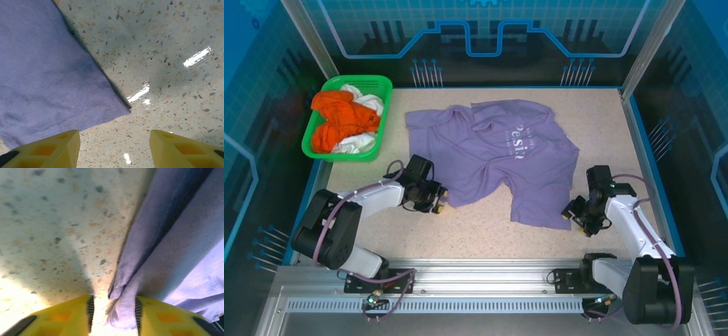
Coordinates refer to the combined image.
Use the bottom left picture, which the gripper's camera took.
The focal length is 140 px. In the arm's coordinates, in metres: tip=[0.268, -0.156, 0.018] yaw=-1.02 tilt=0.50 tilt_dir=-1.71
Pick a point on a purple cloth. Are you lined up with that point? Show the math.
Purple cloth: pixel (122, 308)
Spot straight below the gripper: (110, 294)
Gap right in the picture ~ 0.006 m
Gap up in the picture ~ -0.014 m
Picture right, in the arm's axes = (cos(yaw), sin(yaw)) = (cos(-1.02), sin(-1.02)) = (0.523, -0.852)
Picture up, in the arm's axes = (-sin(yaw), cos(yaw)) = (0.852, 0.523)
Move = gap right * picture right + gap up * picture up = 0.006 * (0.523, -0.852) + (-0.014) * (0.852, 0.523) = (-0.009, -0.012) m
Target = tip + move = (0.268, -0.156) + (-0.009, -0.012) = (0.259, -0.168) m
Length of the move = sqrt((-0.009)**2 + (-0.012)**2) = 0.015 m
Lined up (within 0.02 m)? 0.015 < 0.02, so yes
